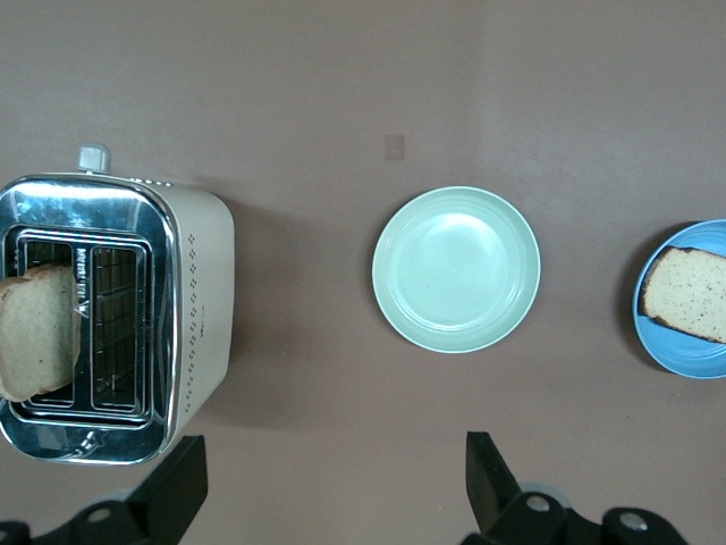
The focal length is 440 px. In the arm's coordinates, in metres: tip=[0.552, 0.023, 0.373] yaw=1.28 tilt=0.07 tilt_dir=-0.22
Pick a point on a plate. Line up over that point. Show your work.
Plate: pixel (457, 266)
Where the gripper would land: (356, 278)
Error right in the image ≈ 0.122 m
Error up in the image ≈ 0.014 m
Image right, in the arm's axes = (cos(yaw), sin(yaw)) = (cos(1.28), sin(1.28)) = (0.287, 0.958)
Image up, in the arm's axes = (-sin(yaw), cos(yaw)) = (-0.958, 0.287)
Move = error right × image right + error up × image up = 0.122 × (0.287, 0.958) + 0.014 × (-0.958, 0.287) = (0.022, 0.121) m
New position = tip + move = (0.552, 0.023) + (0.022, 0.121) = (0.574, 0.144) m
Length of the move = √(0.022² + 0.121²) = 0.123 m
Lined up to begin with (within 0.02 m)? 0.123 ≥ 0.02, so no
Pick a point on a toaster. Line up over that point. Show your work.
Toaster: pixel (148, 244)
Where the gripper would land: (356, 278)
Error right in the image ≈ -0.164 m
Error up in the image ≈ 0.060 m
Image right, in the arm's axes = (cos(yaw), sin(yaw)) = (cos(1.28), sin(1.28)) = (0.287, 0.958)
Image up, in the arm's axes = (-sin(yaw), cos(yaw)) = (-0.958, 0.287)
Move = error right × image right + error up × image up = -0.164 × (0.287, 0.958) + 0.060 × (-0.958, 0.287) = (-0.105, -0.140) m
New position = tip + move = (0.552, 0.023) + (-0.105, -0.140) = (0.447, -0.117) m
Length of the move = √((-0.105)² + (-0.140)²) = 0.175 m
Lined up to begin with (within 0.02 m)? 0.175 ≥ 0.02, so no
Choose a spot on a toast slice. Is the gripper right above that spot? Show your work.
Toast slice: pixel (39, 320)
Where the gripper would land: (356, 278)
Error right in the image ≈ -0.251 m
Error up in the image ≈ 0.002 m
Image right, in the arm's axes = (cos(yaw), sin(yaw)) = (cos(1.28), sin(1.28)) = (0.287, 0.958)
Image up, in the arm's axes = (-sin(yaw), cos(yaw)) = (-0.958, 0.287)
Move = error right × image right + error up × image up = -0.251 × (0.287, 0.958) + 0.002 × (-0.958, 0.287) = (-0.074, -0.240) m
New position = tip + move = (0.552, 0.023) + (-0.074, -0.240) = (0.478, -0.217) m
Length of the move = √((-0.074)² + (-0.240)²) = 0.251 m
Lined up (within 0.02 m)? 0.251 ≥ 0.02, so no
